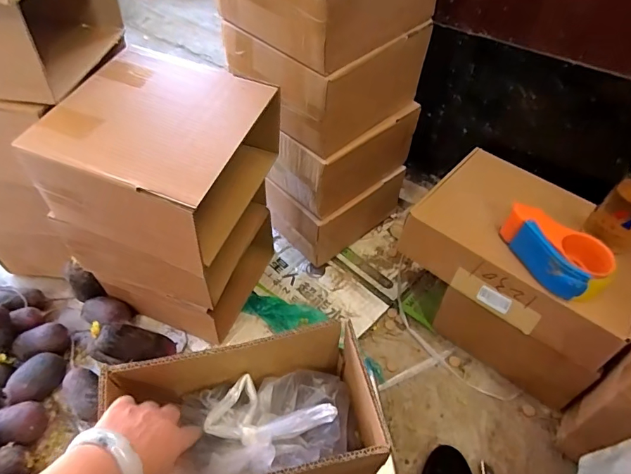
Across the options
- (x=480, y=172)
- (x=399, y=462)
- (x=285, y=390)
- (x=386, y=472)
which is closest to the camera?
(x=285, y=390)

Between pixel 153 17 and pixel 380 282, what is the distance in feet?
5.22

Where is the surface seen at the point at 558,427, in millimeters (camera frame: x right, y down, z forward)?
(407, 320, 735)

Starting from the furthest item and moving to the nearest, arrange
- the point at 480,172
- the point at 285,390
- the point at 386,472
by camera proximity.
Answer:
the point at 480,172 > the point at 386,472 > the point at 285,390

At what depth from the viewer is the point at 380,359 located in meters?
0.82

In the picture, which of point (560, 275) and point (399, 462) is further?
point (399, 462)

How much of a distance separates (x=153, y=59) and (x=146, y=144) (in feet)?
0.59

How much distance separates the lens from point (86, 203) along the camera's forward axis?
54.9cm

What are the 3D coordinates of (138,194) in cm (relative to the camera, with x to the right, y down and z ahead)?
(-20.5, -4.9, 49.7)

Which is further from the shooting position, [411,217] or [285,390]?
[411,217]

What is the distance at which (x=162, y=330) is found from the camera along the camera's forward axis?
83.3 centimetres

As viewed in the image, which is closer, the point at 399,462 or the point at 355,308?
the point at 399,462

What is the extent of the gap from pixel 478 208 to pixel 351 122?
262 mm

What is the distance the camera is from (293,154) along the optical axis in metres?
0.77

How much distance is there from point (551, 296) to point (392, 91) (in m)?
0.41

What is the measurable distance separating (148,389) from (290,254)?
1.694 ft

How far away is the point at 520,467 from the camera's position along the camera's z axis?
703 millimetres

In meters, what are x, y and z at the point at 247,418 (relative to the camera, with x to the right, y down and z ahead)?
(-0.074, 0.196, 0.469)

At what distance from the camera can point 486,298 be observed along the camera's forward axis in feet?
2.31

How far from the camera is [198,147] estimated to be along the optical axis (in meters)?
0.55

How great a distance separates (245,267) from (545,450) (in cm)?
60.6

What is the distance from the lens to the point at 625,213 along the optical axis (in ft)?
2.14

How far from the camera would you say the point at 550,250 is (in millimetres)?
619
